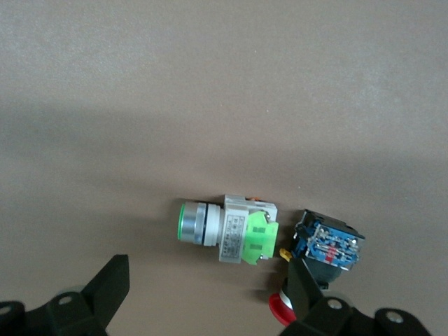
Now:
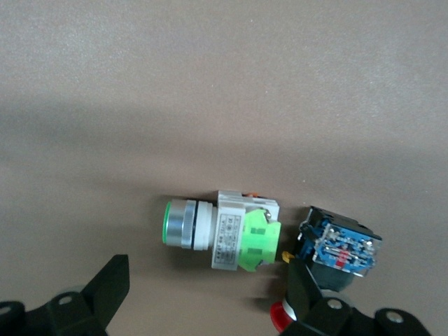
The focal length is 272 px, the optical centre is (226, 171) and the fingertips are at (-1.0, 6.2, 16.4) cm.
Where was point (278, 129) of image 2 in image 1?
[277, 143]
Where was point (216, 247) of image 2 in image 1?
[223, 242]
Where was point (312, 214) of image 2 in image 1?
[306, 216]
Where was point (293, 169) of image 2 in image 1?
[290, 176]
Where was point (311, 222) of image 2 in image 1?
[305, 223]
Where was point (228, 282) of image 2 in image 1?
[232, 274]
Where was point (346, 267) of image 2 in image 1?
[334, 262]
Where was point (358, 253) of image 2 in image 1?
[344, 249]
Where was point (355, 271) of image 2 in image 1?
[342, 265]
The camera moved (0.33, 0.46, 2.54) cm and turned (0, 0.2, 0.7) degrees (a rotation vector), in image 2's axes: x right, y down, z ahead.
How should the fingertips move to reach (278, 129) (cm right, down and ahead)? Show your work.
In image 1: (277, 143)
Lens distortion: small
Without the rotation = (277, 143) rotated by (0, -0.2, -0.7) degrees = (276, 142)
Parallax in y = 142 − 129 = 13 px
Pixels from centre = 142 − 171 = -29 px
Depth = (focal length × move down − pixels from centre × move ahead) / parallax = (272 × 0.46 − (-29) × 2.54) / 13 = (125.12 − (-73.66)) / 13 = 198.78 / 13 = 15.3 cm
Right of the camera = (x − centre x) × depth / focal length = (278 − 226) × 15.3 / 272 = 2.9 cm
Down from the camera = (y − centre y) × depth / focal length = (129 − 171) × 15.3 / 272 = -2.4 cm
From the fingertips = (right, down, depth) − fingertips = (2.9, -2.4, 15.3) − (-1.0, 6.2, 16.4) = (3.9, -8.6, -1.1) cm
Between the fingers? no
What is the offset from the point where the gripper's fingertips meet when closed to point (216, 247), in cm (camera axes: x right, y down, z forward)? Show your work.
In image 1: (223, 242)
Lens distortion: small
Without the rotation = (223, 242) rotated by (0, -0.2, -0.7) degrees = (223, 242)
Parallax in x = 223 − 216 = 7 px, too small to triangulate
Estimated depth ≈ 13.9 cm
Right of the camera = (x − centre x) × depth / focal length = (216 − 226) × 13.9 / 272 = -0.5 cm
Down from the camera = (y − centre y) × depth / focal length = (247 − 171) × 13.9 / 272 = 3.9 cm
From the fingertips = (right, down, depth) − fingertips = (-0.5, 3.9, 13.9) − (-1.0, 6.2, 16.4) = (0.5, -2.3, -2.5) cm
Between the fingers? no
